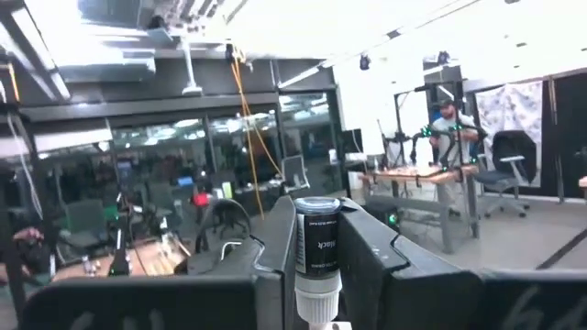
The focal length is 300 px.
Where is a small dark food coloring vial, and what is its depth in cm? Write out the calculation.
Position in the image: (316, 209)
Endpoints: (317, 197), (317, 277)
Span in pixels = 277 − 197 = 80 px
Real span ≈ 2.6 cm
Distance = focal length × real span ÷ span in pixels = 300 × 2.6 ÷ 80 = 9.8 cm
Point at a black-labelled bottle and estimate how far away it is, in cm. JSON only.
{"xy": [318, 284], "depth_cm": 9.7}
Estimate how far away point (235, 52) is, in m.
4.155
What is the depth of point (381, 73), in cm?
513.3
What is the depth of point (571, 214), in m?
3.548
